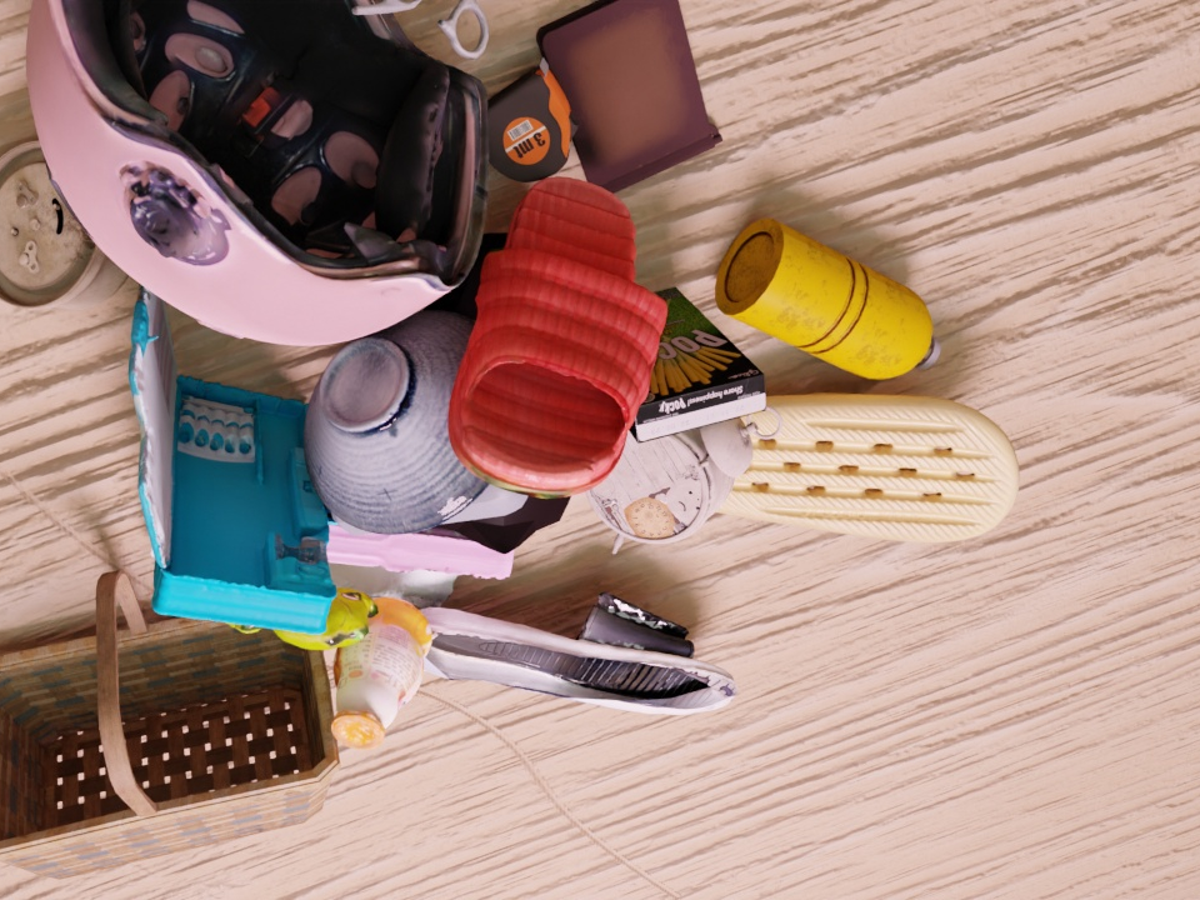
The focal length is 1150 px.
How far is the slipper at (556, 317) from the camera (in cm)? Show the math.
Opposite edges: (596, 185), (520, 492)
Actual size across the line of sight ≈ 17.1 cm
Size in pixels = sqrt((596 - 520)^2 + (492 - 185)^2) = 316 px
Distance from the camera = focal length * actual size / size in pixels = 1150 * 17.1 / 316 = 62.2 cm
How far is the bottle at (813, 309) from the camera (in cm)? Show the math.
Opposite edges: (723, 255), (934, 360)
Actual size across the line of sight ≈ 16.3 cm
Size in pixels = sqrt((934 - 723)^2 + (360 - 255)^2) = 236 px
Distance from the camera = focal length * actual size / size in pixels = 1150 * 16.3 / 236 = 79.4 cm
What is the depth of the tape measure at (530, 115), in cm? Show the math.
Opposite edges: (540, 63), (540, 180)
Actual size across the line of sight ≈ 7.2 cm
Size in pixels = 180 - 63 = 117 px
Distance from the camera = focal length * actual size / size in pixels = 1150 * 7.2 / 117 = 70.8 cm
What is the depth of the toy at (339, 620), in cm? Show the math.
Opposite edges: (242, 633), (362, 592)
Actual size across the line of sight ≈ 8.5 cm
Size in pixels = sqrt((362 - 242)^2 + (633 - 592)^2) = 127 px
Distance from the camera = focal length * actual size / size in pixels = 1150 * 8.5 / 127 = 77.0 cm
